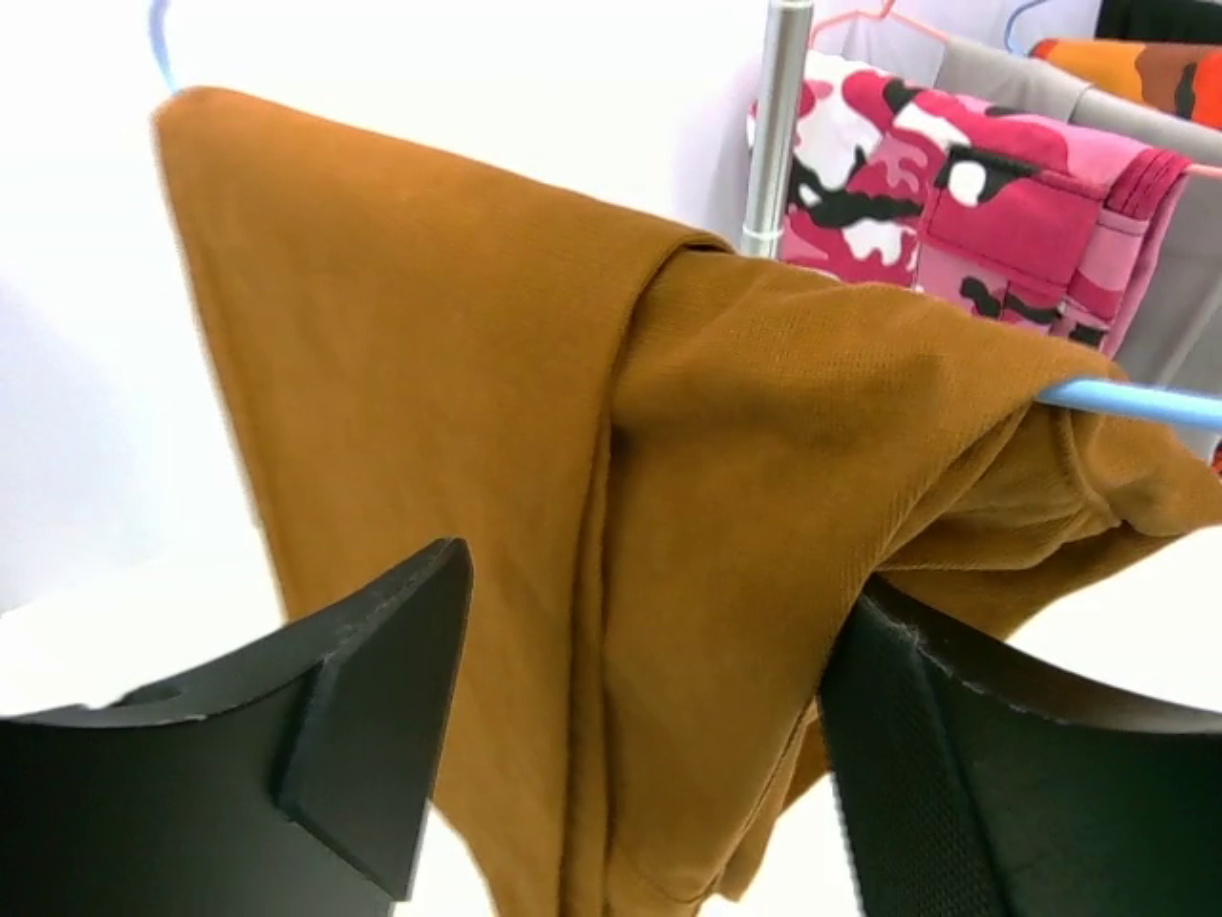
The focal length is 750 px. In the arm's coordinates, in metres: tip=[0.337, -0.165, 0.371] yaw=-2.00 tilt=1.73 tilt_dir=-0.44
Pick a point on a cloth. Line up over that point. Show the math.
Cloth: at (573, 478)
Where the gripper would land: (625, 555)
Error right in the picture ≈ -0.006 m
Error up in the picture ≈ -0.003 m
Picture right, in the arm's axes = (cos(yaw), sin(yaw)) = (cos(-2.00), sin(-2.00)) = (-0.416, -0.909)
Picture up, in the arm's axes = (-sin(yaw), cos(yaw)) = (0.909, -0.416)
Move = error right * picture right + error up * picture up = -0.006 * (-0.416, -0.909) + (-0.003) * (0.909, -0.416) = (0.000, 0.007) m
Target = tip + move = (0.337, -0.165) + (0.000, 0.007) = (0.337, -0.158) m
Length of the move = sqrt(0.000^2 + 0.007^2) = 0.007 m
Lined up to begin with (within 0.02 m)? 0.007 < 0.02, so yes
